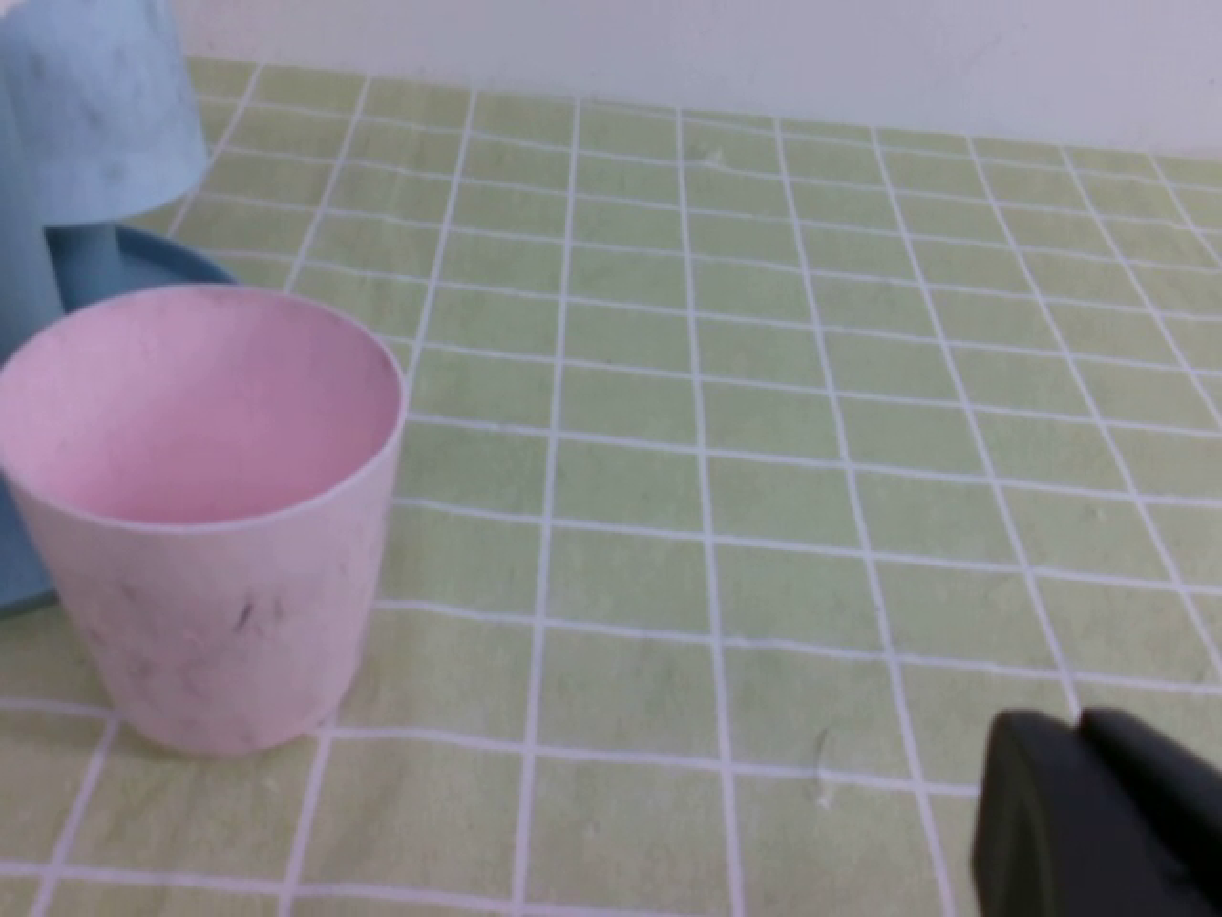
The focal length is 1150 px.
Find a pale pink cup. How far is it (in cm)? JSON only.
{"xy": [201, 438], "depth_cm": 27.4}
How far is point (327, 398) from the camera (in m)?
0.27
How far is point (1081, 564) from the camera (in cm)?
36.3
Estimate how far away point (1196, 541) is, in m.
0.38
